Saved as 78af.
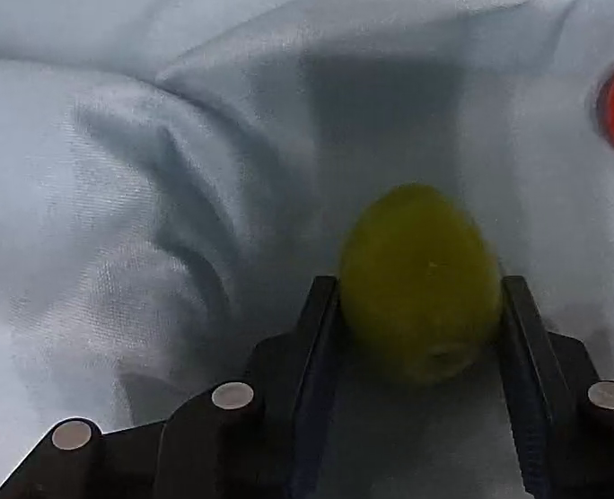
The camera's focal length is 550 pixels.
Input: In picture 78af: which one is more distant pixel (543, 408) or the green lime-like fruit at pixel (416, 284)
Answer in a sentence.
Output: It would be the green lime-like fruit at pixel (416, 284).
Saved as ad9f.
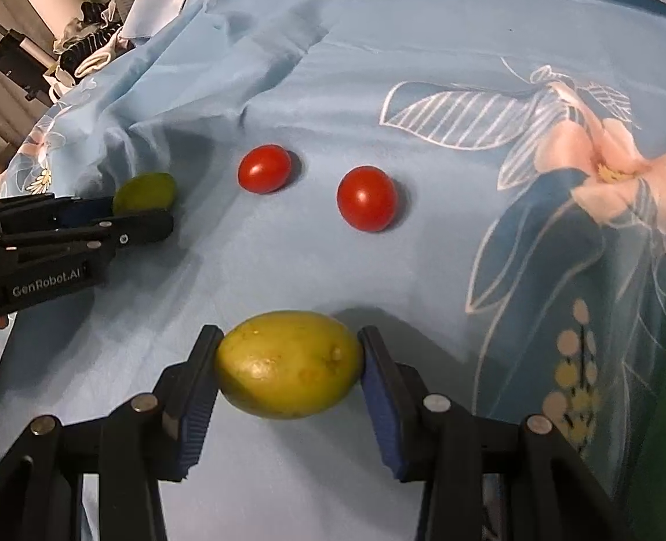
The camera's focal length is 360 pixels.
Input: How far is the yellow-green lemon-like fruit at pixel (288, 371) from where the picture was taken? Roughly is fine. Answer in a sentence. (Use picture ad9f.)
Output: The depth is 9 centimetres.
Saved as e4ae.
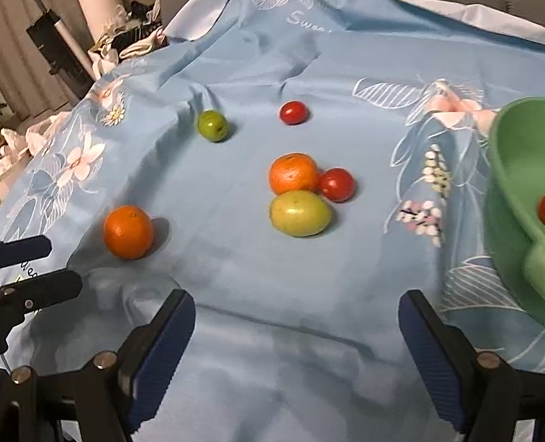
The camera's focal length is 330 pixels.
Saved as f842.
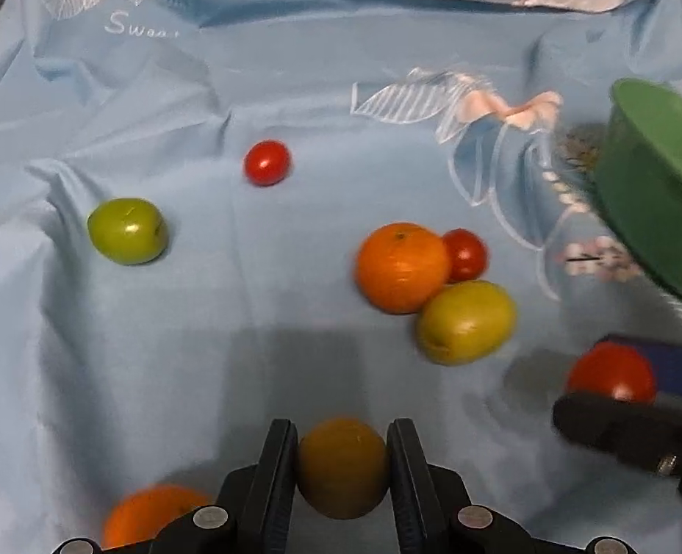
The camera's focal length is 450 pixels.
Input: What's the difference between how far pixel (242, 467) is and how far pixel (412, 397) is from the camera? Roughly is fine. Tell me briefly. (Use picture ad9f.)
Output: Around 4 centimetres, I think.
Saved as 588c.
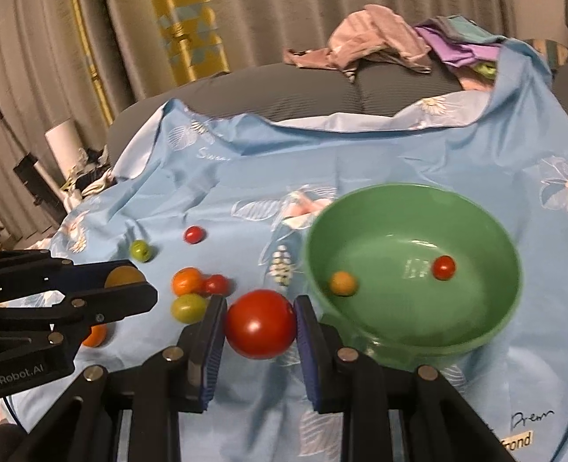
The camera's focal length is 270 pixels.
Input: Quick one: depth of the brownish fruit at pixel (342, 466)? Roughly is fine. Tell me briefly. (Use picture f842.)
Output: Looks like 10 centimetres.
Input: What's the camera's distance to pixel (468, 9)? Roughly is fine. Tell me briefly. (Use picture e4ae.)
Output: 39 centimetres, roughly.
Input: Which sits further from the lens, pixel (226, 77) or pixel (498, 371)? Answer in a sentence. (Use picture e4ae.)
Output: That's pixel (226, 77).
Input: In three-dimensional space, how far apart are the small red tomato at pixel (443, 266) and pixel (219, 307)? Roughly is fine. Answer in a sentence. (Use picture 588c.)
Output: It comes to 25 centimetres.
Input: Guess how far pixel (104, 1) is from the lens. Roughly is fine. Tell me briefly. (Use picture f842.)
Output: 38 centimetres.
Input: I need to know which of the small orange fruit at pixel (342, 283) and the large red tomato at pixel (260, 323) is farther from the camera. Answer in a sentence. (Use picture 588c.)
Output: The small orange fruit is farther.
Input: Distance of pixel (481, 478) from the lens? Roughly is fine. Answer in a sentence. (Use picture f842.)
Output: Pixel (481, 478) sits about 16 centimetres away.
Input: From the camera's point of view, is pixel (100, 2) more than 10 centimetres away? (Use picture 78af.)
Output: yes
